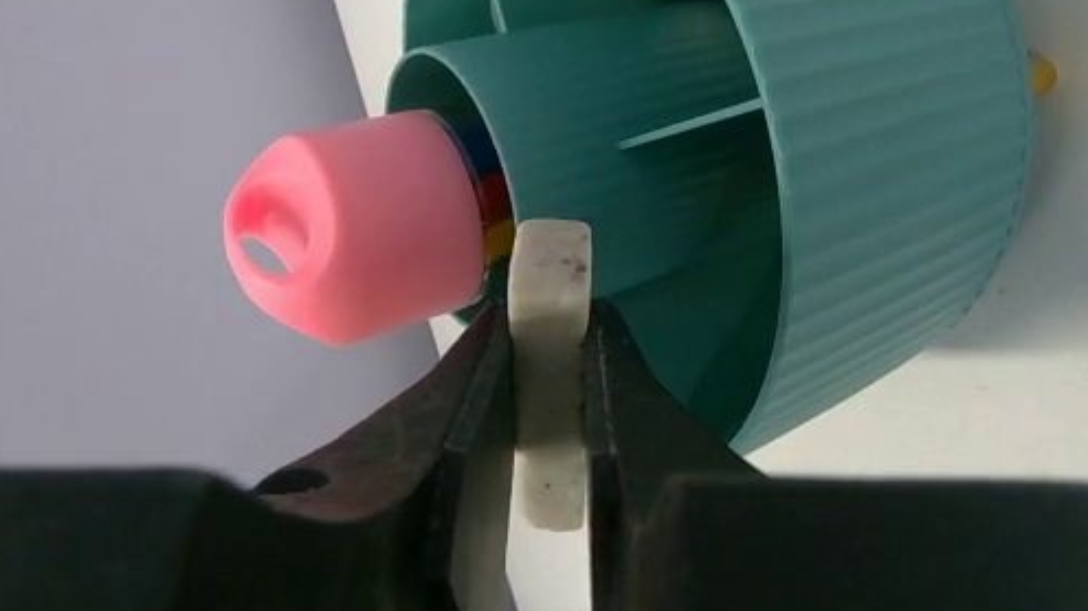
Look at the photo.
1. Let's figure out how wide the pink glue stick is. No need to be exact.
0.05 m.
